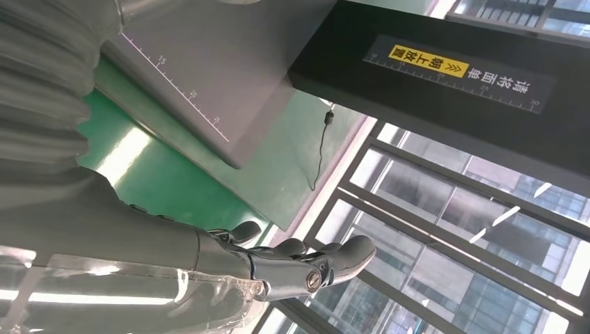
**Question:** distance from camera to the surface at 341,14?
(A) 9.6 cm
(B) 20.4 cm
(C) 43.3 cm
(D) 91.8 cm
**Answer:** (C) 43.3 cm

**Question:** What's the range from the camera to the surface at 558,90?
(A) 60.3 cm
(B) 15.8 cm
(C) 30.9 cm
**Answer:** (C) 30.9 cm

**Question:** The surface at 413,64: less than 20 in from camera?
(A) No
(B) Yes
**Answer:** (B) Yes

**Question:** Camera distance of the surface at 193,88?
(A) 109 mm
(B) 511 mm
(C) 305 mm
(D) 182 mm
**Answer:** (C) 305 mm

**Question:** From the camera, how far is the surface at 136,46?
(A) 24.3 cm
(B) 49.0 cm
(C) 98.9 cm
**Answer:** (A) 24.3 cm

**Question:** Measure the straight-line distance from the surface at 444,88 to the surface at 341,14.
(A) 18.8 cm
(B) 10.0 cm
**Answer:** (A) 18.8 cm

